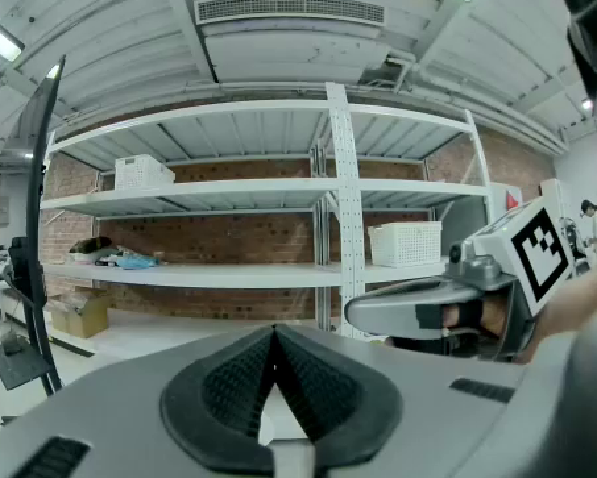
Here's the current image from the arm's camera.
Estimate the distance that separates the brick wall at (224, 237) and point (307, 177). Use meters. Taking depth into account, the brick wall at (224, 237) and point (307, 177) are 0.80 meters apart.
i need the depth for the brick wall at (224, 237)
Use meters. Measured from the camera, the brick wall at (224, 237) is 1.44 meters away.
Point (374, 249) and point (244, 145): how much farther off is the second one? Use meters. From the camera, point (244, 145) is more distant than point (374, 249) by 0.19 meters.
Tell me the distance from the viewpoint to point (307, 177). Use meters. From where the picture was taken, point (307, 177) is about 1.52 meters away.
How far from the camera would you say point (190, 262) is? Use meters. The camera sees point (190, 262) at a depth of 1.40 meters.
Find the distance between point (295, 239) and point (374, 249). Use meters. The distance of point (295, 239) from point (374, 249) is about 0.61 meters.
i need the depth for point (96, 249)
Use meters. Point (96, 249) sits 1.06 meters from the camera.
